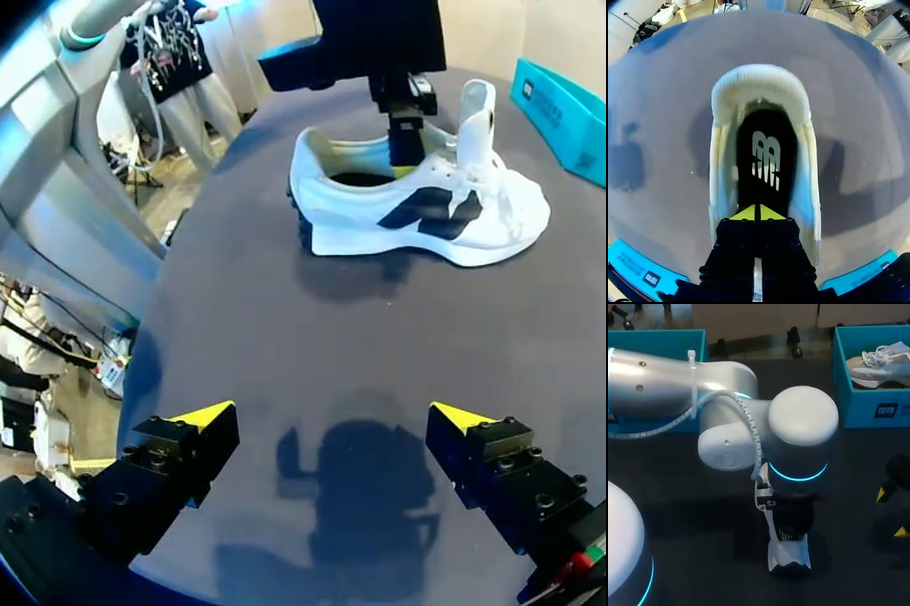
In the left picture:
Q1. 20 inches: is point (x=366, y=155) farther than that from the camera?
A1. no

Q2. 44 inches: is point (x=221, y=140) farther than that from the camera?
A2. yes

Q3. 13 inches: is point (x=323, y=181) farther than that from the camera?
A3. no

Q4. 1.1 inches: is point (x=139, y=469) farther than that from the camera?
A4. yes

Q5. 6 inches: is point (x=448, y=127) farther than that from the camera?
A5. yes

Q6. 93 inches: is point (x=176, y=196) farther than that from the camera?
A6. no

